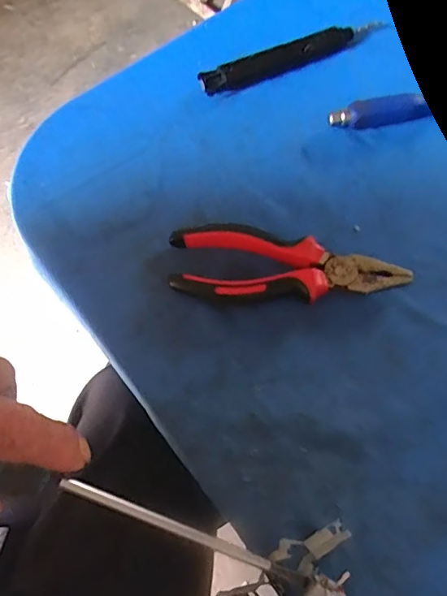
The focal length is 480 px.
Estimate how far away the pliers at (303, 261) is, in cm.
32.4
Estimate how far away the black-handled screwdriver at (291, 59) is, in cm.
39.6
